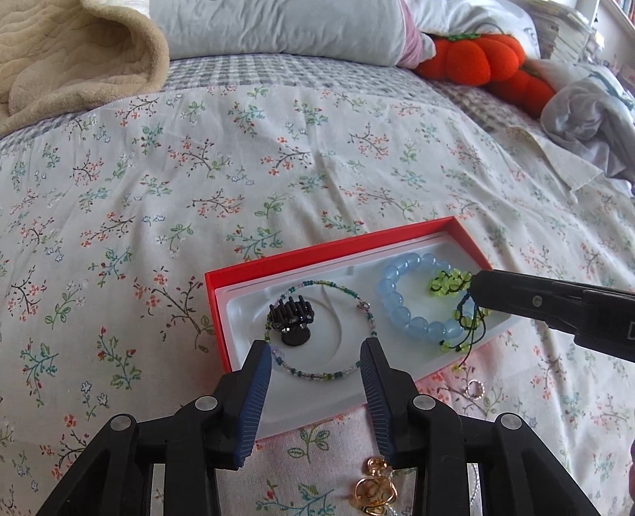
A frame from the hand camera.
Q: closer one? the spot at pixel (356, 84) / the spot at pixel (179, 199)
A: The spot at pixel (179, 199).
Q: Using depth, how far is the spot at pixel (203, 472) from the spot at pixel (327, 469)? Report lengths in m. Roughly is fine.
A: Approx. 0.13 m.
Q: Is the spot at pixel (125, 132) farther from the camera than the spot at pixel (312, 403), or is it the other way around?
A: The spot at pixel (125, 132).
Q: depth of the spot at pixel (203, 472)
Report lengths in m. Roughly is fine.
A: Approx. 0.05 m.
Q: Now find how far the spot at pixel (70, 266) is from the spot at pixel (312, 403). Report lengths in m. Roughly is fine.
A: Approx. 0.24 m.
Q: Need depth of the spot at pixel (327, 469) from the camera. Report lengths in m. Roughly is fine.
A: Approx. 0.15 m.
